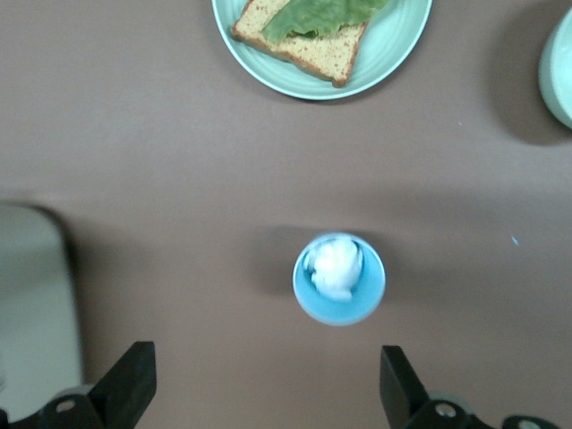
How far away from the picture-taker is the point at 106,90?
0.391m

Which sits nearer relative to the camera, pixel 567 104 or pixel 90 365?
pixel 567 104

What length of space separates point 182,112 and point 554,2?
1.208 ft

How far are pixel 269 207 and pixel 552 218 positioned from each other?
0.287 metres

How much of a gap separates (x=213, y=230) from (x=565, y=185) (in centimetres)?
35.8

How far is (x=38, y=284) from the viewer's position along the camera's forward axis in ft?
1.181

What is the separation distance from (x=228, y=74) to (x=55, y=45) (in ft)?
0.582

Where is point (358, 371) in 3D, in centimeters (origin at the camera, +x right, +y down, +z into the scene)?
(7.9, 17.1, 41.2)

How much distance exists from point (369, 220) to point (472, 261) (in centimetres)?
11.5

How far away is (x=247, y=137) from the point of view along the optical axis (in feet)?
1.273

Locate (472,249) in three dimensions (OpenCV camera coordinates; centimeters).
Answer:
(19.2, 3.6, 38.8)

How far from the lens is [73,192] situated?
407 millimetres

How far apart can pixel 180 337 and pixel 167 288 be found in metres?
0.058

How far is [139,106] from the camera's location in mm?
391

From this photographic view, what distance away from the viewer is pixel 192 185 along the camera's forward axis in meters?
0.398

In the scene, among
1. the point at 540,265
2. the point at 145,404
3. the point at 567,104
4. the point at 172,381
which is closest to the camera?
the point at 145,404

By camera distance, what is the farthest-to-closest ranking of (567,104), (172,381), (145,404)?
1. (172,381)
2. (567,104)
3. (145,404)

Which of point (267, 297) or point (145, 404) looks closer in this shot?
point (145, 404)

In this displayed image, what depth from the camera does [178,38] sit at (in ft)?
1.245

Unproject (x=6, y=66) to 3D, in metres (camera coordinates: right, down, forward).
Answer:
(-0.284, -0.150, 0.393)

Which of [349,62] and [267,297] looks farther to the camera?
[267,297]

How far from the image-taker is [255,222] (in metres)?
0.399

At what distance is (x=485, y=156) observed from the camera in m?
0.375
